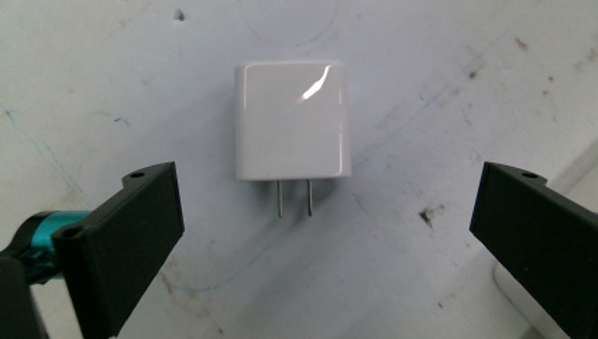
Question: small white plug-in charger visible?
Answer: Yes

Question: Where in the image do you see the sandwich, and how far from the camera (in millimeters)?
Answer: Not in this picture

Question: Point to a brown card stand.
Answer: No brown card stand in view

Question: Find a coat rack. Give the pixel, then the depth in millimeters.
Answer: Can't see any coat rack

